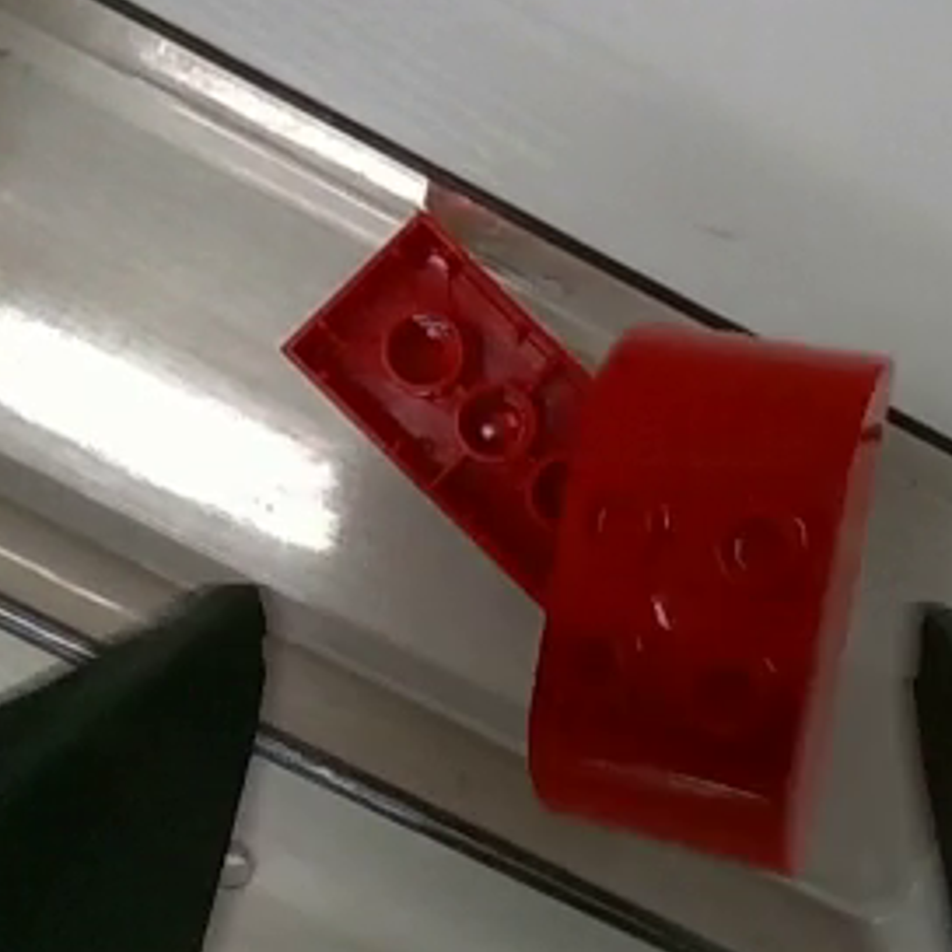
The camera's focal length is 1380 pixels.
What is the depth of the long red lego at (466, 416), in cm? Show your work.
True span ≈ 3.1 cm
Opposite edges: (408, 475), (547, 336)
Span in pixels = √((547 - 408)² + (475 - 336)²) = 197 px
Depth = focal length × true span / span in pixels = 1380 × 3.1 / 197 = 21.7 cm
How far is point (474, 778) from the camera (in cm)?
24.5
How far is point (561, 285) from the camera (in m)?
0.245
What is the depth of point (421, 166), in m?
0.242
